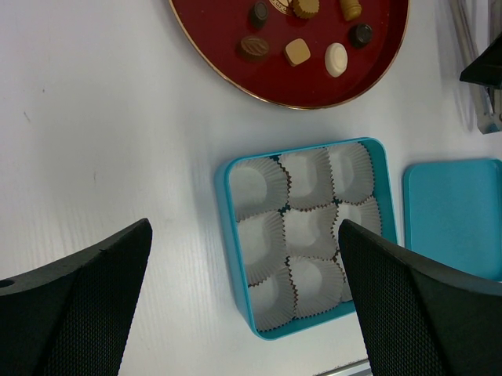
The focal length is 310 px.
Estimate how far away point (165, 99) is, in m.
0.321
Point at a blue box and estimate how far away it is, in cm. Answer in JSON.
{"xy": [382, 193], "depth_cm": 35.7}
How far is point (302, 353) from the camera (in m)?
0.374
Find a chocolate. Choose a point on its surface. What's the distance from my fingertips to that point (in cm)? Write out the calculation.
Where the fingertips would meet: at (244, 227), depth ≈ 14.9 cm
Chocolate: at (253, 48), depth ≈ 33.0 cm
Forward = object depth − fingertip depth = 33.0 − 14.9 = 18.1 cm
Right of the fingertips ≈ 0.5 cm
Down from the fingertips ≈ -17.0 cm
Straight-line distance = √(forward² + right² + down²) = √(18.1² + 0.5² + (-17.0)²) = 24.8 cm
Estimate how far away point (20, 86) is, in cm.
28.3
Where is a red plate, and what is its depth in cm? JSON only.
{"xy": [215, 25], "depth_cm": 32.8}
